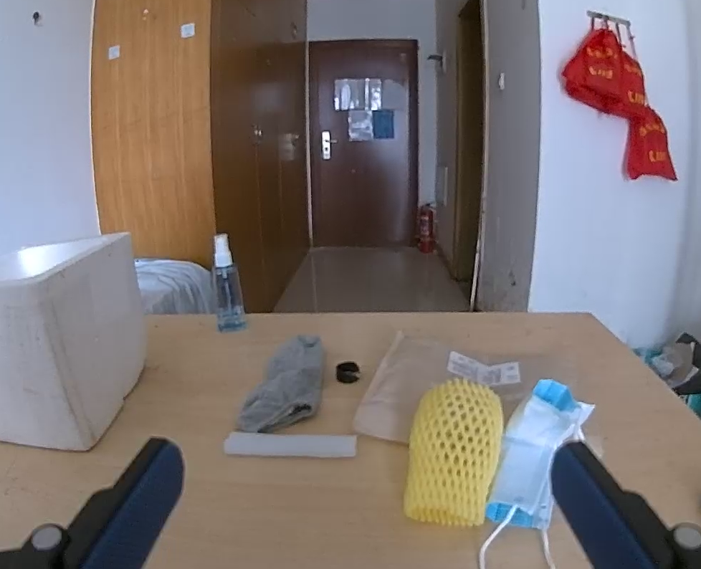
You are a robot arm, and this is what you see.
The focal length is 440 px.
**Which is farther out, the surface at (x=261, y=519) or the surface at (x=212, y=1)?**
the surface at (x=212, y=1)

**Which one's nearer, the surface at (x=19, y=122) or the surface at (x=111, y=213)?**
the surface at (x=19, y=122)

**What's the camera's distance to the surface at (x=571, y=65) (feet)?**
about 4.2 feet

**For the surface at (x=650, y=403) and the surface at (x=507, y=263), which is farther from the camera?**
the surface at (x=507, y=263)

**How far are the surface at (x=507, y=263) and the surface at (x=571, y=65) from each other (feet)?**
about 3.1 feet

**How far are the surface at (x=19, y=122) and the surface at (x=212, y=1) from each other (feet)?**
about 2.9 feet

